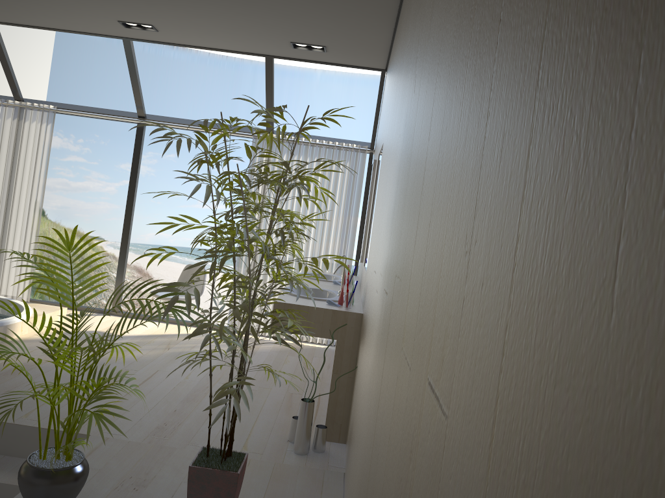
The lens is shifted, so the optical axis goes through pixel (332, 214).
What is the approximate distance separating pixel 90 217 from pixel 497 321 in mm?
16048

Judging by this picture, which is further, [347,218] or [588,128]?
[347,218]

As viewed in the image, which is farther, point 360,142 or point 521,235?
point 360,142

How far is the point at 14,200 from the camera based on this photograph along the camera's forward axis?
236 inches

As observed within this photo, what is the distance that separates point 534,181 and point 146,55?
54.5 ft

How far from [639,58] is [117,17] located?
519 centimetres

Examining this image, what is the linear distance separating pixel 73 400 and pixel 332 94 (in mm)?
14672

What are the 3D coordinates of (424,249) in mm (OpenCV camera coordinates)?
(167, 63, 1048)

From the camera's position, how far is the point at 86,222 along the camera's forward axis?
15127 millimetres

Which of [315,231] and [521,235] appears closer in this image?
[521,235]

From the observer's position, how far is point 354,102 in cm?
1623

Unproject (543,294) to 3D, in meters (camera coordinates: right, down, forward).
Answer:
(0.15, 0.06, 0.40)

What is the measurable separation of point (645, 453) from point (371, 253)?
305 centimetres

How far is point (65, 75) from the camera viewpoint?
47.9 ft

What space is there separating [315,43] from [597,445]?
481 cm

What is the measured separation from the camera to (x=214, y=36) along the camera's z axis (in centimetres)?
502

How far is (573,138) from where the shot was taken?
379 mm

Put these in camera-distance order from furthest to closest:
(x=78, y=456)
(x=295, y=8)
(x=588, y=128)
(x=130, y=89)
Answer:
(x=130, y=89), (x=295, y=8), (x=78, y=456), (x=588, y=128)

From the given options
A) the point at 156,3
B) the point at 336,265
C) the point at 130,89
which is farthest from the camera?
the point at 130,89

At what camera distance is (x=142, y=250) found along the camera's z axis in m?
15.8

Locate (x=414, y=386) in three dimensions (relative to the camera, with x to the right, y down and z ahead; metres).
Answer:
(0.13, 0.28, 0.94)

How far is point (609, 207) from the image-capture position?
313mm

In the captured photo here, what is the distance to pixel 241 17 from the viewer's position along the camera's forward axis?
443 centimetres
